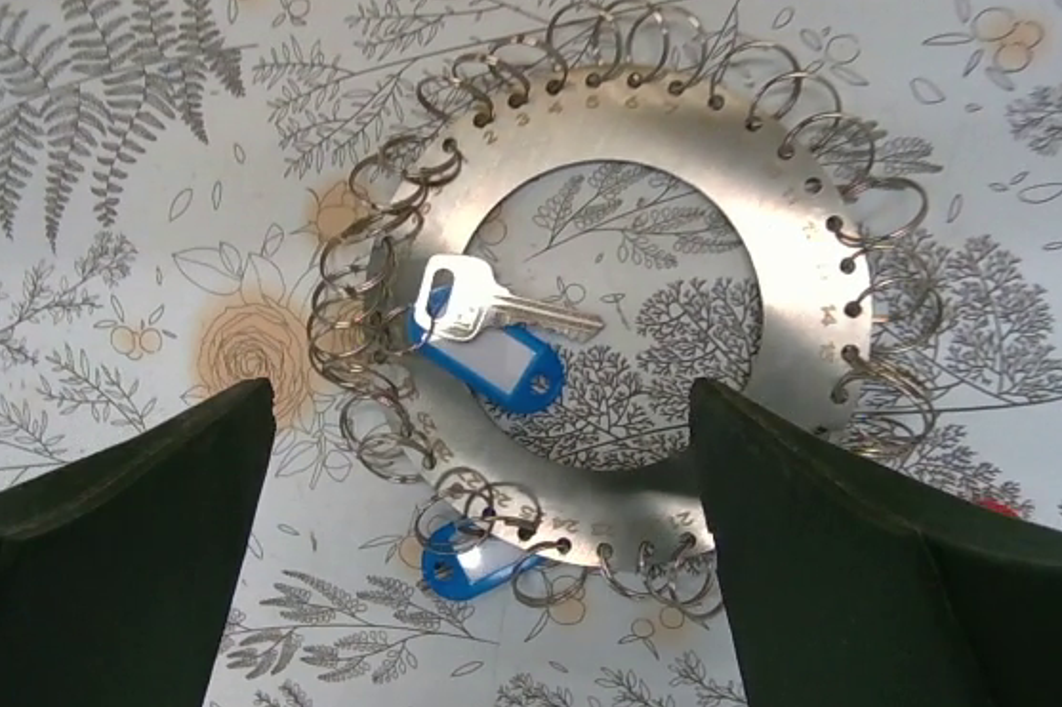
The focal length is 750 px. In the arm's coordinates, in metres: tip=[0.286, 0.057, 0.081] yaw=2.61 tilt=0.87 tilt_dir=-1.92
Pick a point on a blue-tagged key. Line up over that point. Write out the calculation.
Blue-tagged key: pixel (456, 576)
Spot straight below the gripper: (532, 362)
Error right in the picture: about -0.022 m
Error up in the picture: about -0.065 m
Picture right, in the arm's axes = (cos(yaw), sin(yaw)) = (cos(2.61), sin(2.61)) = (-0.862, 0.507)
Picture up, in the arm's axes = (-sin(yaw), cos(yaw)) = (-0.507, -0.862)
Move = error right * picture right + error up * picture up = -0.022 * (-0.862, 0.507) + (-0.065) * (-0.507, -0.862) = (0.052, 0.045) m
Target = tip + move = (0.286, 0.057) + (0.052, 0.045) = (0.338, 0.102) m
Distance to move = sqrt(0.052^2 + 0.045^2) = 0.069 m
Already lined up (within 0.02 m)? 0.069 >= 0.02, so no
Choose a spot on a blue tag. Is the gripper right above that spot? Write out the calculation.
Blue tag: pixel (508, 363)
Spot straight below the gripper: (532, 362)
Error right in the picture: about -0.008 m
Error up in the picture: about -0.001 m
Picture right, in the arm's axes = (cos(yaw), sin(yaw)) = (cos(2.61), sin(2.61)) = (-0.862, 0.507)
Picture up, in the arm's axes = (-sin(yaw), cos(yaw)) = (-0.507, -0.862)
Move = error right * picture right + error up * picture up = -0.008 * (-0.862, 0.507) + (-0.001) * (-0.507, -0.862) = (0.007, -0.003) m
Target = tip + move = (0.286, 0.057) + (0.007, -0.003) = (0.293, 0.054) m
Distance to move = sqrt(0.007^2 + (-0.003)^2) = 0.008 m
Lined up (within 0.02 m)? 0.008 < 0.02, so yes
